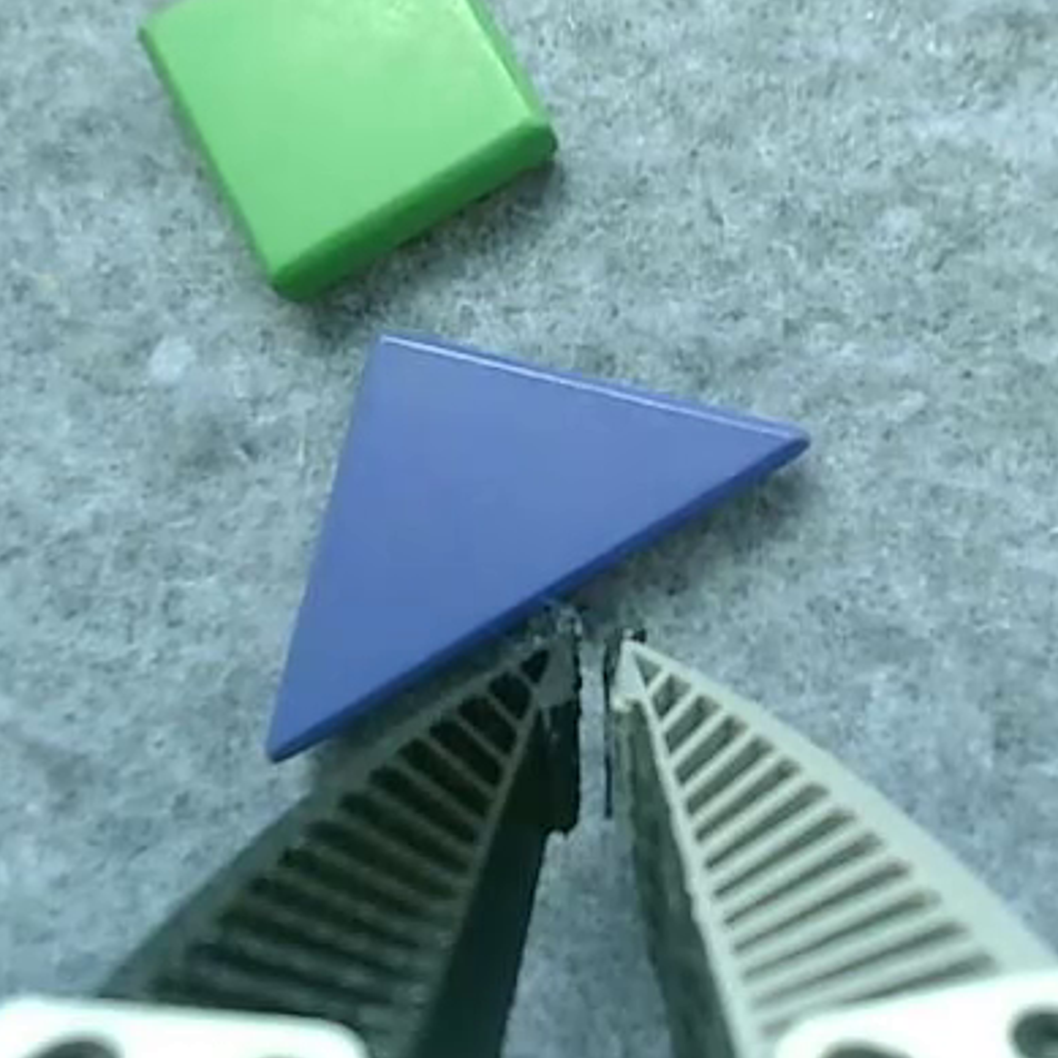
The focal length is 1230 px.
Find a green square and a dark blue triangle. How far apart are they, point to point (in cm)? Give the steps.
Green square: pixel (349, 80), depth ≈ 13.4 cm
Dark blue triangle: pixel (496, 515), depth ≈ 12.7 cm
Offset in the image plane ≈ 5.0 cm
Depth offset = 13.4 - 12.7 = 0.7 cm
Distance = √(offset in the image plane² + depth offset²) = √(5.0² + 0.7²) = 5.0 cm
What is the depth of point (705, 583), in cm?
13.4
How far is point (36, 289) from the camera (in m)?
0.14
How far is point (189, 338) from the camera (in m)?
0.14
